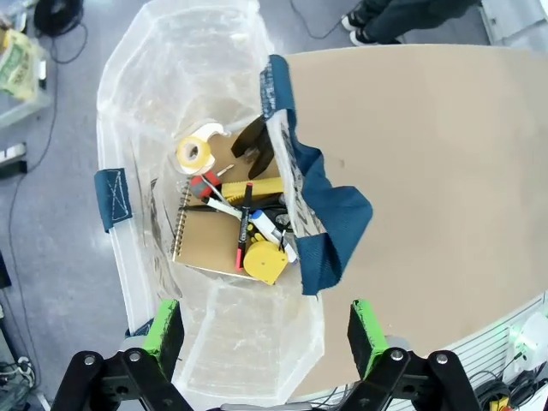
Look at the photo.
is there a yellow tape measure here
Yes or no? Answer: Yes.
Depth check: which is nearer the camera, the spot at pixel (x=47, y=177) or the spot at pixel (x=402, y=305)? Answer: spot at pixel (x=402, y=305)
Estimate, in the real 3D scene, the distance from the spot at pixel (x=31, y=170) to the spot at pixel (x=55, y=222). In cm, please. Digits only. Answer: 31.3
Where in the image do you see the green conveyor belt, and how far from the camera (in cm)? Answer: Green conveyor belt not found.
Point to a yellow tape roll, then give the depth in cm. Answer: (x=196, y=154), 45.3 centimeters
Where in the image do you see the tan spiral notebook, and how far from the camera (in cm)? Answer: (x=211, y=240), 45.3 centimeters
